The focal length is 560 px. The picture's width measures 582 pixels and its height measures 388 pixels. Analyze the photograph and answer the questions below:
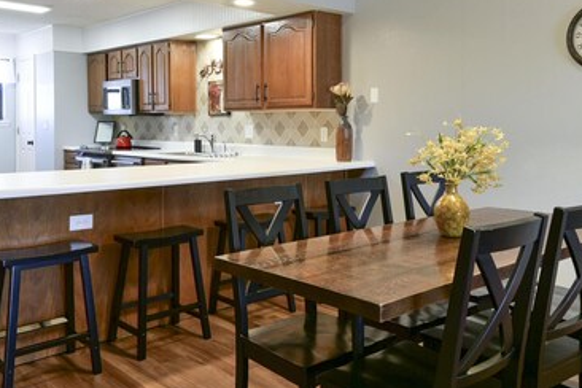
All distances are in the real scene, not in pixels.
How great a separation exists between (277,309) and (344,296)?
226 cm

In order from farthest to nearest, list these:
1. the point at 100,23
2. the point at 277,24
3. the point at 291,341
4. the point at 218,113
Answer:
the point at 100,23 → the point at 218,113 → the point at 277,24 → the point at 291,341

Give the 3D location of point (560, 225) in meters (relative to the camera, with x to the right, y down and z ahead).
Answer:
(0.79, 0.09, 1.66)

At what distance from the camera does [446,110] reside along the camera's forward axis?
12.7ft

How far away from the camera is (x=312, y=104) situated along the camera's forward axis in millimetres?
4418

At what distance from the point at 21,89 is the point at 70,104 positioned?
116 centimetres

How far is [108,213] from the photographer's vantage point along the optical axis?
126 inches

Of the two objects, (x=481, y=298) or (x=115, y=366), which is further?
(x=115, y=366)

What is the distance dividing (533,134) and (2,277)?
301 cm

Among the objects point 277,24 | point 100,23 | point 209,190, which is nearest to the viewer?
point 209,190

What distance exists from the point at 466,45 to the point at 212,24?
263 cm

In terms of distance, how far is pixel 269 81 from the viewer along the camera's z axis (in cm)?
472

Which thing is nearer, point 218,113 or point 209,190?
point 209,190

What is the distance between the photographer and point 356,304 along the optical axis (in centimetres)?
155

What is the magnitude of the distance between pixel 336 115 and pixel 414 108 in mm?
801

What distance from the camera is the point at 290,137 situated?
17.0ft

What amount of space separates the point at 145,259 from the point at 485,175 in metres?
1.80

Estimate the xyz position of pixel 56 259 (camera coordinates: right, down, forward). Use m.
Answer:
(-1.09, 0.30, 2.67)

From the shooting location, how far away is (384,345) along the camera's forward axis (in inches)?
87.0

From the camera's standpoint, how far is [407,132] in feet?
13.5

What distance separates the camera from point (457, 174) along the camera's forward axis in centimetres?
224

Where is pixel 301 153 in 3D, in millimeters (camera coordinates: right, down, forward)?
(93, -373, 5077)
